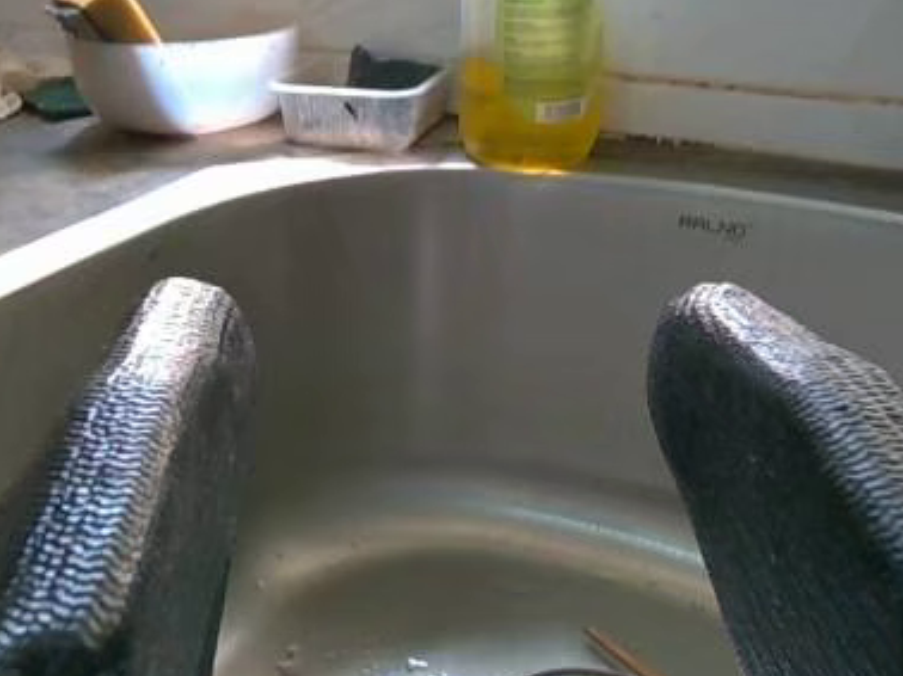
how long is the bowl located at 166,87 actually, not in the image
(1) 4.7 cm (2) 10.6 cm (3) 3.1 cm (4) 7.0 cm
(2) 10.6 cm
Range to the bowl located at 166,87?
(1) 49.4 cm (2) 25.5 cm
(1) 49.4 cm
